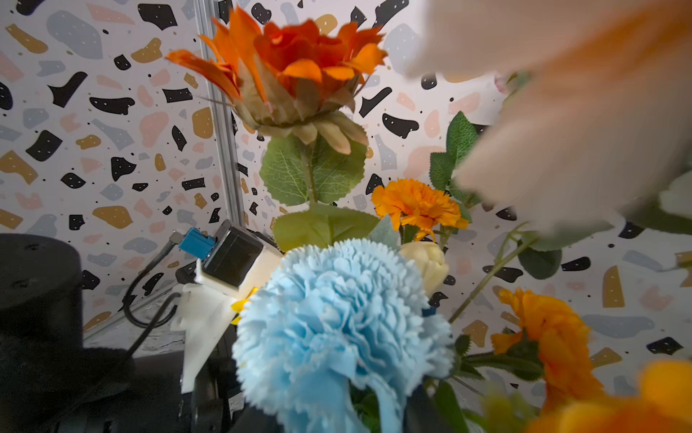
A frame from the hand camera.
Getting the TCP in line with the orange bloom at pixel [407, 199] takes 1.9 inches to the right and 0.7 inches up.
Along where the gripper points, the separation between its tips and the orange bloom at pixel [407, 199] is 4.0 inches.
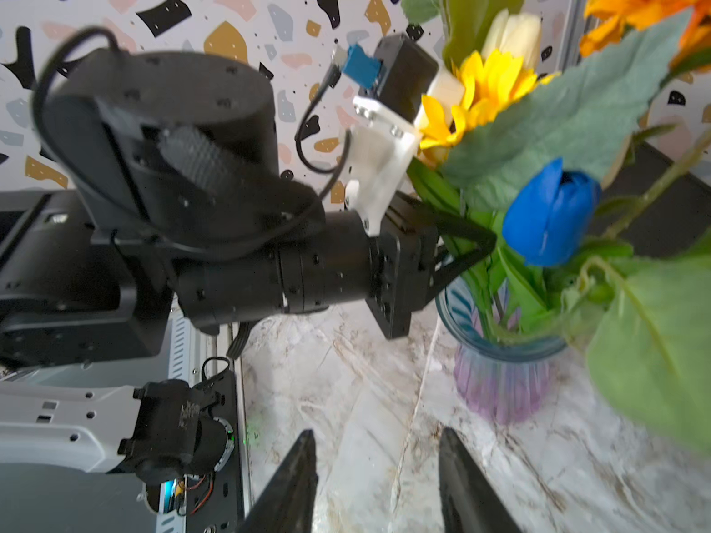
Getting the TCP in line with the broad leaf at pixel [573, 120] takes 3.4 inches to the right and 3.3 inches up.
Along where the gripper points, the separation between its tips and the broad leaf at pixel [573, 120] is 3.5 inches.
